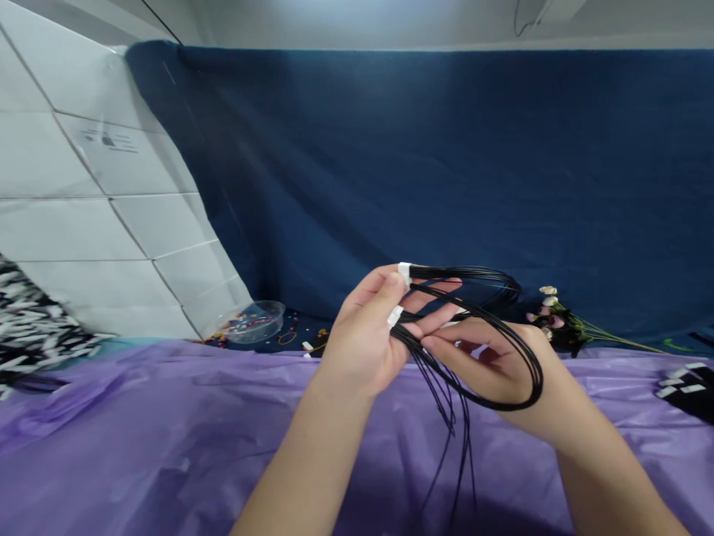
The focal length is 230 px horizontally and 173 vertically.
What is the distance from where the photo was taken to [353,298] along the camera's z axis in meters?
0.19

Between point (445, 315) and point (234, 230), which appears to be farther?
point (234, 230)

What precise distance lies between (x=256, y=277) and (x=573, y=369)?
2.361 feet

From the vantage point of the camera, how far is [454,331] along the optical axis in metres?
0.17

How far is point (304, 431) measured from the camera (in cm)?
19.1

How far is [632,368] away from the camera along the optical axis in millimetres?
337

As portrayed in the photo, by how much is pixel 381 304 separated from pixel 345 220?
386 millimetres

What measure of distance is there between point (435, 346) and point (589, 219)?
0.49m

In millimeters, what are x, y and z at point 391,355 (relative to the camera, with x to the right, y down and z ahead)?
(28, 90, 181)

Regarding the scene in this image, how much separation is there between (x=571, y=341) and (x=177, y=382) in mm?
748

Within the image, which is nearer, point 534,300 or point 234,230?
point 534,300

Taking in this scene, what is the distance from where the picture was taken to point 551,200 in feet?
1.21

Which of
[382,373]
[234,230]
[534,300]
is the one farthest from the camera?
[234,230]

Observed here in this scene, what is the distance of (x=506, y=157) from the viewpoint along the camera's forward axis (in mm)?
351

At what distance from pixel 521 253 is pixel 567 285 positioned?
0.499 feet

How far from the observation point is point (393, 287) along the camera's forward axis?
169 millimetres

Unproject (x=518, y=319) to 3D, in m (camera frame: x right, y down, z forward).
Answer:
(0.397, 0.169, 0.510)

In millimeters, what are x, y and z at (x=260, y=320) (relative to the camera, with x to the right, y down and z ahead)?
(-233, 176, 652)

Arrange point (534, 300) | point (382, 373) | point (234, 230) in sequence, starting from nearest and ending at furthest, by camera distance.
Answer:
point (382, 373)
point (534, 300)
point (234, 230)

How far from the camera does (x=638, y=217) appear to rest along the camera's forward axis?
0.36 meters

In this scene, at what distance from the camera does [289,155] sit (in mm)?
455

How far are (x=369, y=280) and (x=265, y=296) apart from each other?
0.52 m
